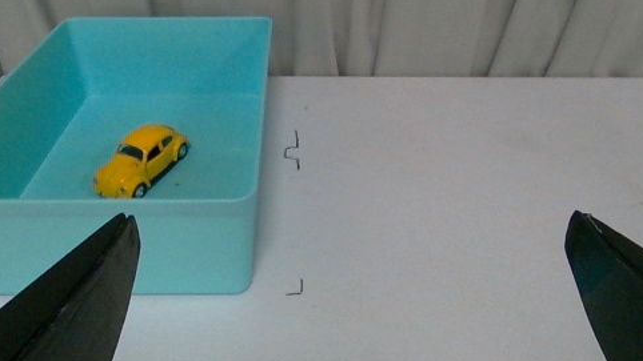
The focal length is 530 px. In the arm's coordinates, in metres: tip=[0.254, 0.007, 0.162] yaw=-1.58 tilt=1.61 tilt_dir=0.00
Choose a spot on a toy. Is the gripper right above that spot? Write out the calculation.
Toy: at (140, 160)
Going straight down, the gripper lands: below the picture
Gap right in the picture ≈ -0.138 m
Gap up in the picture ≈ 0.300 m
Picture right, in the arm's axes = (cos(yaw), sin(yaw)) = (cos(-1.58), sin(-1.58)) = (-0.009, -1.000)
Picture up, in the arm's axes = (-sin(yaw), cos(yaw)) = (1.000, -0.009)
Move = gap right × picture right + gap up × picture up = -0.138 × (-0.009, -1.000) + 0.300 × (1.000, -0.009) = (0.301, 0.135) m
Target = tip + move = (0.254, 0.007) + (0.301, 0.135) = (0.555, 0.142) m
Distance to move = √(0.301² + 0.135²) = 0.330 m
Lined up (within 0.02 m)? 0.330 ≥ 0.02, so no
